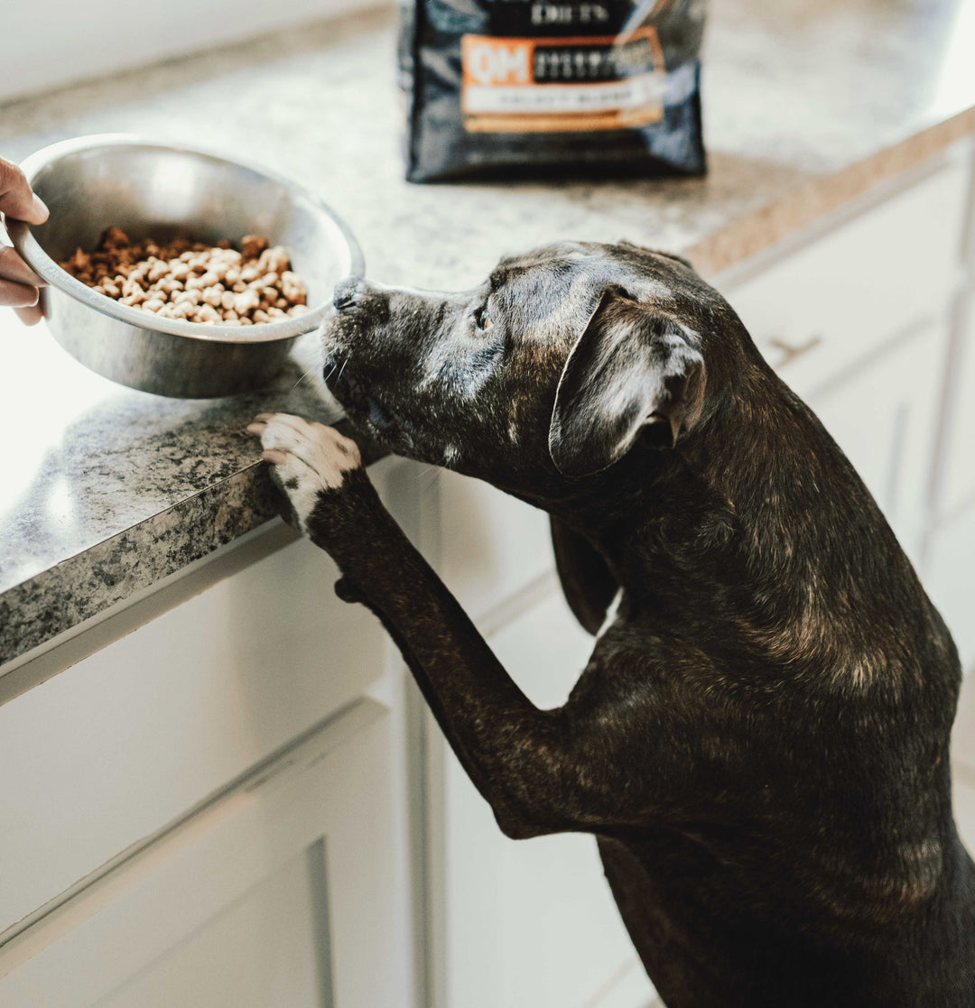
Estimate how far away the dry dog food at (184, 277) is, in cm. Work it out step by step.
Opposite edges: (64, 269), (304, 283)
Actual span ≈ 21.6 cm
Apparent span = √((304 - 64)² + (283 - 269)²) = 240 px
Focal length ≈ 1150 px
Depth = focal length · actual span / apparent span = 1150 · 21.6 / 240 = 103.5 cm
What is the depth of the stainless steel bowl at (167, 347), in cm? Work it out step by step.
Opposite edges: (15, 250), (361, 250)
Actual span ≈ 31.4 cm
Apparent span = 361 - 15 = 346 px
Depth = focal length · actual span / apparent span = 1150 · 31.4 / 346 = 104.4 cm
